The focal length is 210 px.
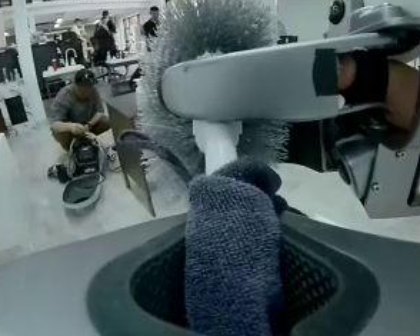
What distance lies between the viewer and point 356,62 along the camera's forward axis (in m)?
0.090

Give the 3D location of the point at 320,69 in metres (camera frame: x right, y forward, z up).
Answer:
(0.054, 0.088, 0.046)

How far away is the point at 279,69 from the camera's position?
9.2cm

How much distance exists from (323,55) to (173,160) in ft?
0.344

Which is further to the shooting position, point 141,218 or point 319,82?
point 141,218

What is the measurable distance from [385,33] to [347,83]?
3.6 cm

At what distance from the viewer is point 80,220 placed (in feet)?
4.951

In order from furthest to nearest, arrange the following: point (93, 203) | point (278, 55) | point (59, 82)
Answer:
point (59, 82) > point (93, 203) > point (278, 55)

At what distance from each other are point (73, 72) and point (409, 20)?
14.209ft

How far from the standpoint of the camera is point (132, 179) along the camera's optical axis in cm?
170.1

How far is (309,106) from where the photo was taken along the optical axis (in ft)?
0.317

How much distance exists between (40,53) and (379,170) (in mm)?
4479

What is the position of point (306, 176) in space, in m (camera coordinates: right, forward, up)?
(0.818, 1.777, -0.101)

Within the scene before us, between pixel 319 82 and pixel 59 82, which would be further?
pixel 59 82

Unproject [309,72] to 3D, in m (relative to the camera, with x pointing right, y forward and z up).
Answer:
(0.048, 0.090, 0.045)

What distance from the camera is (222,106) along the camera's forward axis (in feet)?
0.347

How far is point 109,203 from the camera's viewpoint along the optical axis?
1.664m

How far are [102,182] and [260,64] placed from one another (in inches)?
80.42

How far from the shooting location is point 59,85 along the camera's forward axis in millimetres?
3283

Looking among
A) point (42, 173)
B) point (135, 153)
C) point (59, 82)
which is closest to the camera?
point (135, 153)

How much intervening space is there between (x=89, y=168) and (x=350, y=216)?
220.0cm

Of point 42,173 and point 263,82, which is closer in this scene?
point 263,82

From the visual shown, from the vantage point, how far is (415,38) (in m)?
0.072
